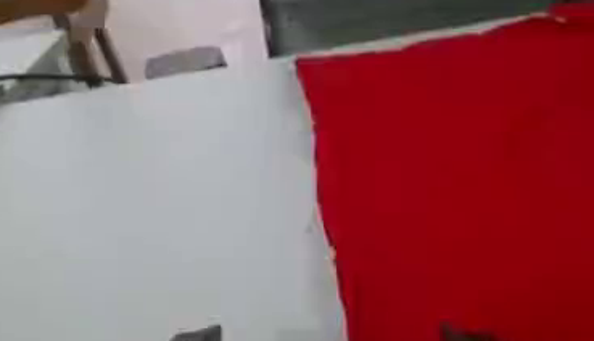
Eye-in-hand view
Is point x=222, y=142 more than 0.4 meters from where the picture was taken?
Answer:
yes
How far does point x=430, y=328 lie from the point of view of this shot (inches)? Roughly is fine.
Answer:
10 inches
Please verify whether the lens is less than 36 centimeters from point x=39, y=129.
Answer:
no
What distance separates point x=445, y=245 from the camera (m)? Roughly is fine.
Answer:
0.31 meters
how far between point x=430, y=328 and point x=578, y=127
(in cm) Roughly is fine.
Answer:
24 centimeters
